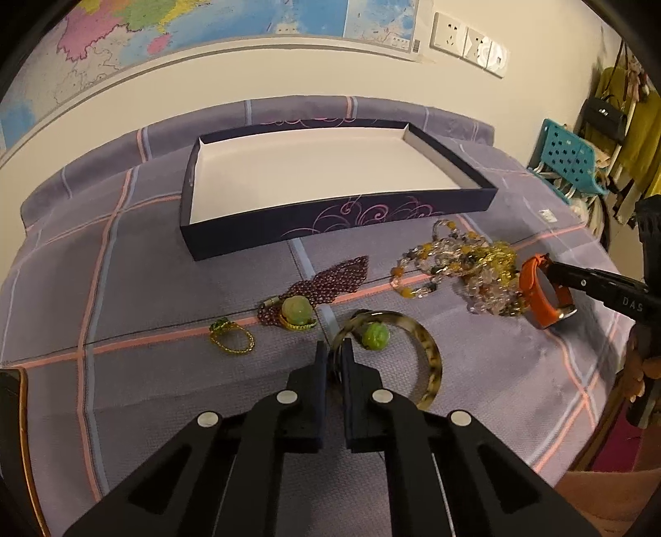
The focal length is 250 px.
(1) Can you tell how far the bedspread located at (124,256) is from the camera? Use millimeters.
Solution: About 156 millimeters
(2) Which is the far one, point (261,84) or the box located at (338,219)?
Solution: Point (261,84)
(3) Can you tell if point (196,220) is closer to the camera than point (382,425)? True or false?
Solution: False
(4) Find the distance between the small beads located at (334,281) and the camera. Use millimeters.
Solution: About 161 millimeters
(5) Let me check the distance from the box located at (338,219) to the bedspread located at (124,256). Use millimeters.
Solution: About 179 millimeters
